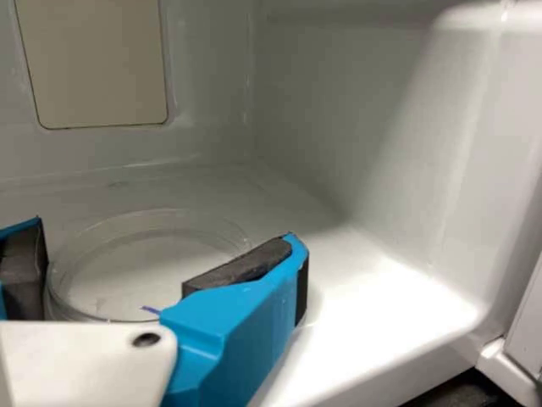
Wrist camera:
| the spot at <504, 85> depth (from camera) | 0.169 meters |
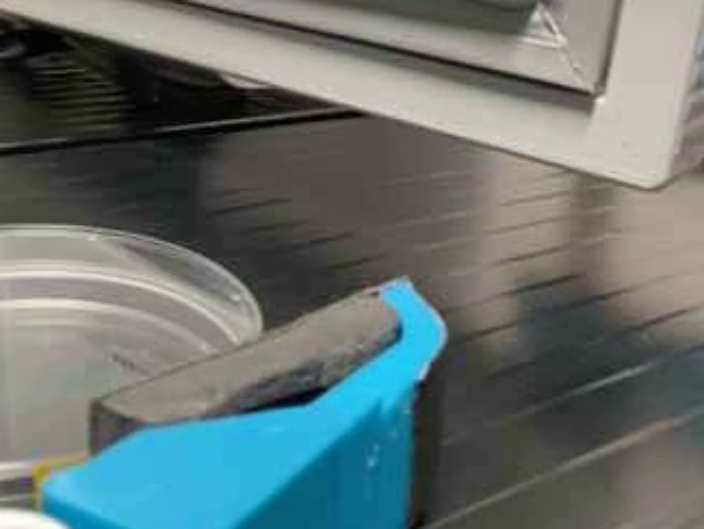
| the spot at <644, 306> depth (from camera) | 0.260 meters |
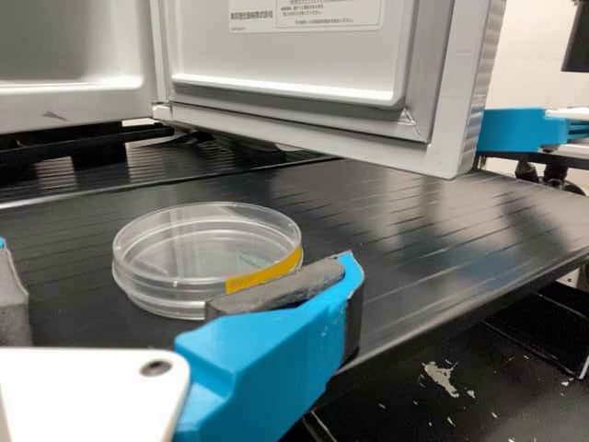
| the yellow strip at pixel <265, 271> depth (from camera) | 0.175 meters |
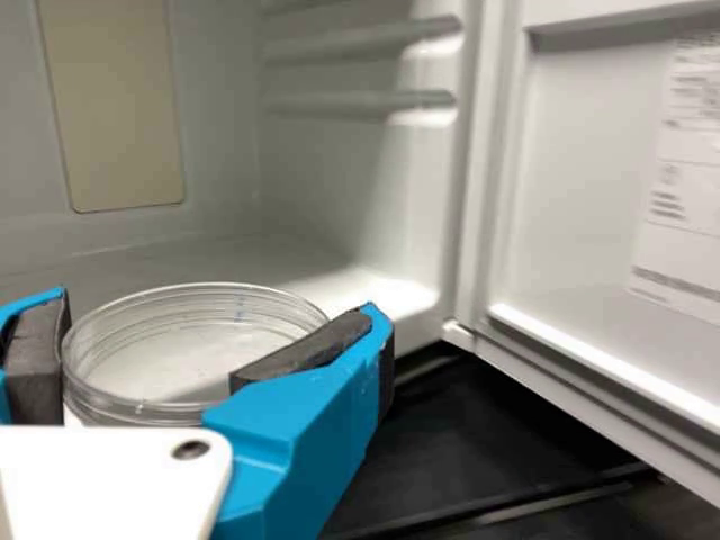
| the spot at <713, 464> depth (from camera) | 0.223 meters |
